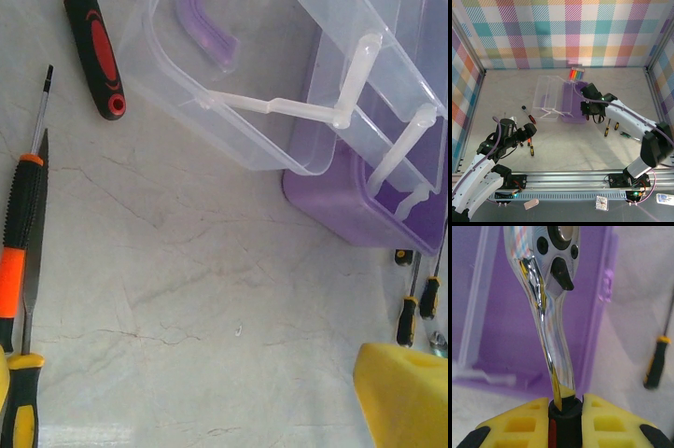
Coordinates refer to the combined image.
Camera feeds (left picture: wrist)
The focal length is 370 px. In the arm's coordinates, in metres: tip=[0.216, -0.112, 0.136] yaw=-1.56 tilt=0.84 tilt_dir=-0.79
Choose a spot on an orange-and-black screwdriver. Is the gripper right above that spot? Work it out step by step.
Orange-and-black screwdriver: at (15, 248)
Where the gripper would land: (35, 312)
Offset right in the image ≈ -0.013 m
Offset up in the image ≈ 0.032 m
Image right, in the arm's axes = (cos(yaw), sin(yaw)) = (cos(-1.56), sin(-1.56)) = (0.011, -1.000)
Image up, in the arm's axes = (-sin(yaw), cos(yaw)) = (1.000, 0.011)
Move = offset right · image right + offset up · image up = -0.013 · (0.011, -1.000) + 0.032 · (1.000, 0.011) = (0.032, 0.013) m
New position = tip + move = (0.216, -0.112) + (0.032, 0.013) = (0.248, -0.099) m
Length of the move = √(0.032² + 0.013²) = 0.035 m
Lined up (within 0.02 m)? 0.035 ≥ 0.02, so no
